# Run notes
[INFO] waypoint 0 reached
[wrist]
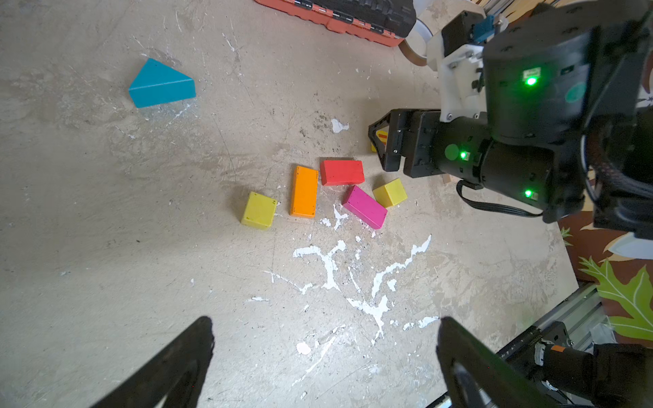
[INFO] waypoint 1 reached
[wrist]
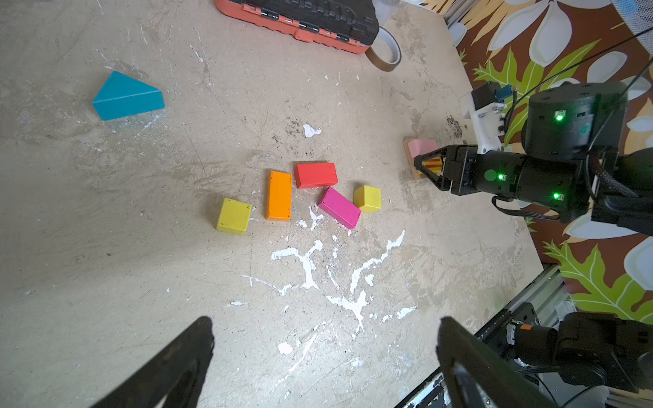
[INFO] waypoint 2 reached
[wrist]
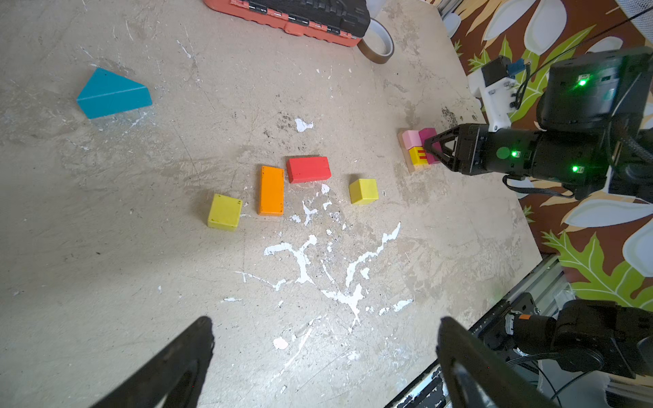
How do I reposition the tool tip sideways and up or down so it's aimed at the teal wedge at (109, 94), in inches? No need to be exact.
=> 8 inches to the left, 3 inches up
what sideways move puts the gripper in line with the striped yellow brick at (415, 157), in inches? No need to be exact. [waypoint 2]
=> 7 inches to the right
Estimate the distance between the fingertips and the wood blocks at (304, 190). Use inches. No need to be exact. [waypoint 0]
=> 8 inches
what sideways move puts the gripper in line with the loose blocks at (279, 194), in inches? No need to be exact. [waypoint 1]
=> 2 inches to the left
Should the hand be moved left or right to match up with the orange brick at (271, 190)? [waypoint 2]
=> Left
